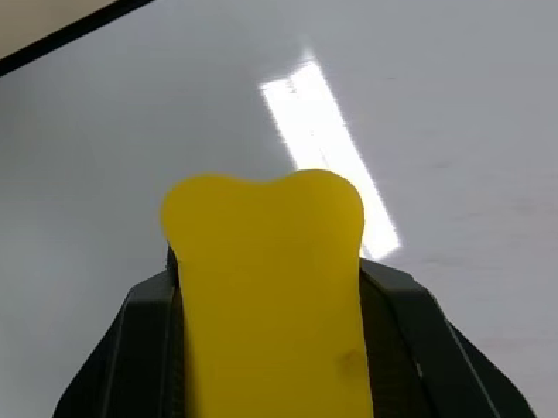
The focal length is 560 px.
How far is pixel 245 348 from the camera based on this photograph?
8.3cm

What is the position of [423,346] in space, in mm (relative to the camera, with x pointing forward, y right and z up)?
(73, 18, -18)

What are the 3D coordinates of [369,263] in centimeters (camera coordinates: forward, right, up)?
(9.7, 1.5, -0.9)

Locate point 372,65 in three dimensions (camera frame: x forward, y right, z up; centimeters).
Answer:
(13.3, 2.1, 3.3)

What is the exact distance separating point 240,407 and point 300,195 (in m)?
0.035

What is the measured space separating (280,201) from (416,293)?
0.026 meters

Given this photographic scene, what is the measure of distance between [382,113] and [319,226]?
0.157 ft

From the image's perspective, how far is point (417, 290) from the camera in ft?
0.279

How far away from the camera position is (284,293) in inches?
3.45

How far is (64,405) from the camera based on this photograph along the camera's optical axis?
6.3cm

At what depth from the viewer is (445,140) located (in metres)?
0.127

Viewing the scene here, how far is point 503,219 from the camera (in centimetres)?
12.2

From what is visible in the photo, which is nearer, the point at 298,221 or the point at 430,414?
the point at 430,414

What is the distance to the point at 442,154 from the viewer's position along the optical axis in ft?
0.415

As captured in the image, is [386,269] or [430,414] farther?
[386,269]

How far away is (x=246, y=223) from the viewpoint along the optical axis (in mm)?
91

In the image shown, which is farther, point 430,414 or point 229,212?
point 229,212

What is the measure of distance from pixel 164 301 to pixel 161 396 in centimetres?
1.9

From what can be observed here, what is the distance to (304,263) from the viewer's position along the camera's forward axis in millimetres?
90
